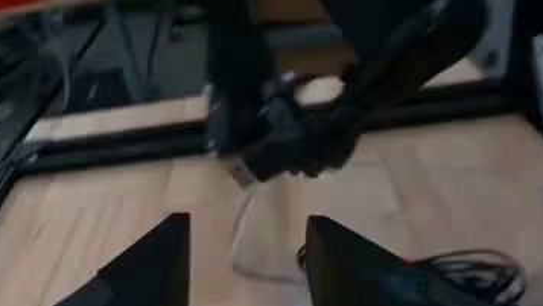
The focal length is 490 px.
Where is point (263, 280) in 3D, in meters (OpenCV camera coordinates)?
(-0.009, 0.130, 0.503)

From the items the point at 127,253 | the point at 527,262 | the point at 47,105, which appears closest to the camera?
the point at 127,253

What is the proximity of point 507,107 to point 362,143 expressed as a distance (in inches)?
7.83

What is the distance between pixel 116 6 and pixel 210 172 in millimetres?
1912

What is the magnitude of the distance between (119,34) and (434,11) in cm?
245.9

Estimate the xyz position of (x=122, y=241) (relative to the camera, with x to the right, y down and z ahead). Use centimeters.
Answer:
(-17.9, 10.6, 57.4)

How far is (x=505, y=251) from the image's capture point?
0.502 m

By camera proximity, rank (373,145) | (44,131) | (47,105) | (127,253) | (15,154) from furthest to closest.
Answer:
(47,105)
(44,131)
(15,154)
(373,145)
(127,253)

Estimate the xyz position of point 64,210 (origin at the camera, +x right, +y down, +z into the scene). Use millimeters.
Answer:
(-280, 78, 637)

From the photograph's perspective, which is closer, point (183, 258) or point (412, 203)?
point (183, 258)

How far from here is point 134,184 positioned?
0.669 meters

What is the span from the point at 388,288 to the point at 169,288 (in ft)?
0.107

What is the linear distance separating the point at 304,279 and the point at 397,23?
38.2 centimetres

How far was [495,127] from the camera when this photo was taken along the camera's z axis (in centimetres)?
68.0

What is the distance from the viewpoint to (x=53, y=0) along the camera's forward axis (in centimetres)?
195.1

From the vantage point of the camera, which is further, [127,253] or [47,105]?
[47,105]

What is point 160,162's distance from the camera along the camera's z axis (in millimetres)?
710

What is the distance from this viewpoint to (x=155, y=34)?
358.1 centimetres

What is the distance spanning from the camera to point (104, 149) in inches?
28.65

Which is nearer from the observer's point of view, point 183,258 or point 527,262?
point 183,258

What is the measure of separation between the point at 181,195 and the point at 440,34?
523 mm

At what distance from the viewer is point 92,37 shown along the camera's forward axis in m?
3.694

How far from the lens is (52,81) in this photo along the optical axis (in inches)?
126.62
